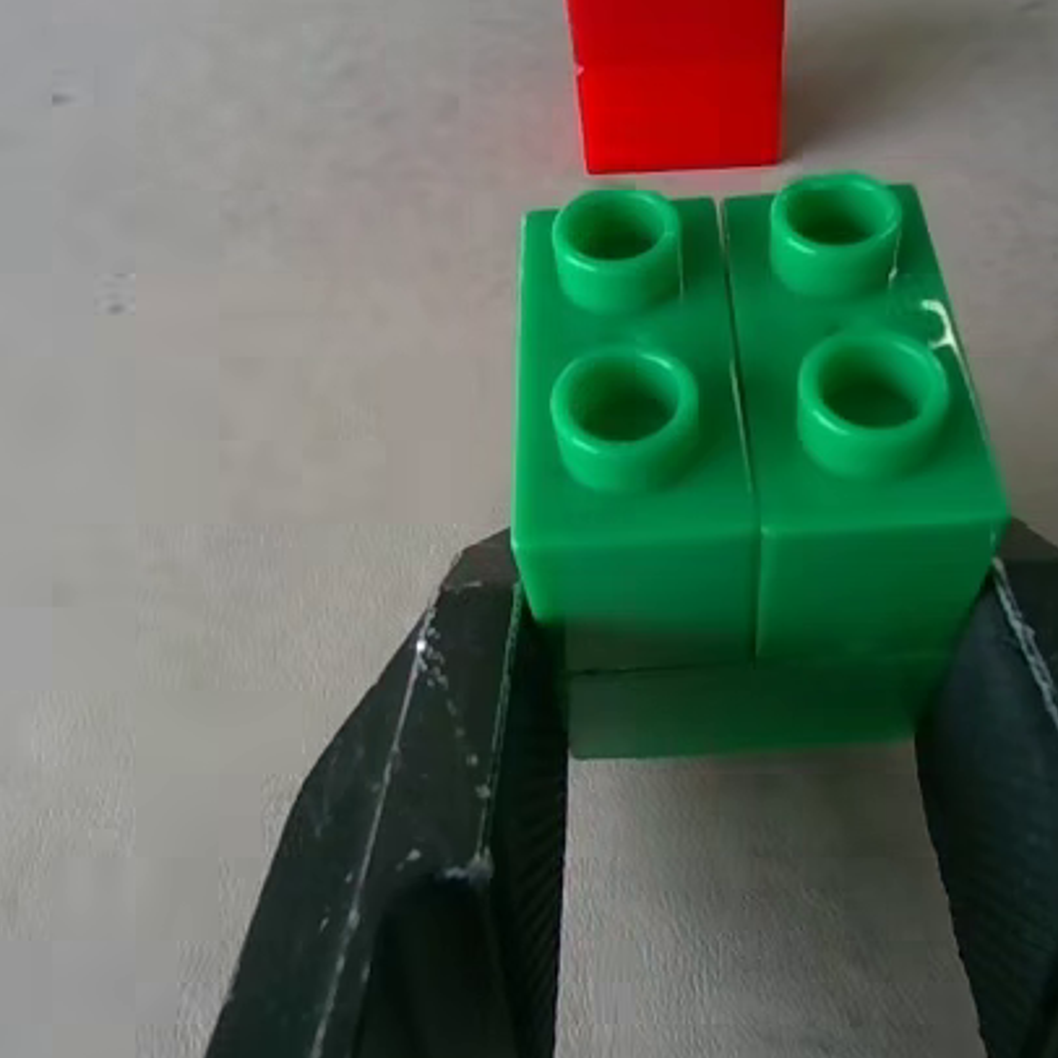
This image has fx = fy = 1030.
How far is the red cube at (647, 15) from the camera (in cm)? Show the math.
Actual size ≈ 3.2 cm
Edge pixels: (569, 15), (783, 15)
Apparent size = 783 - 569 = 214 px
Depth = focal length * actual size / apparent size = 1030 * 3.2 / 214 = 15.4 cm
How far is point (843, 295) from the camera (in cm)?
7.9
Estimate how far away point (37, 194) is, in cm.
18.1
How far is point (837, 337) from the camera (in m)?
0.073
